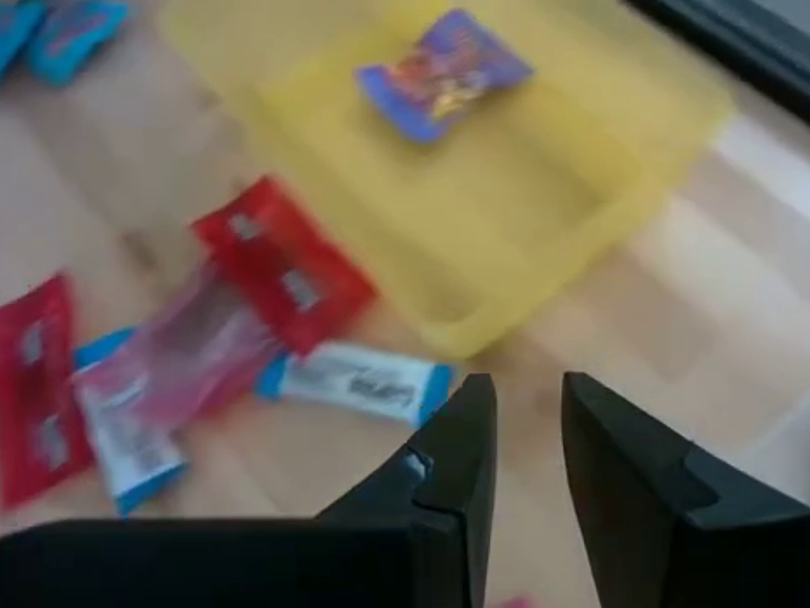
**Turn the picture a quarter turn counterclockwise: would the red packet located at (44, 452) be below or above the purple packet located at (423, 87)?**
Below.

**If a hand at the photo's centre reaches for the red packet located at (44, 452), does it go left or right?**
Left.

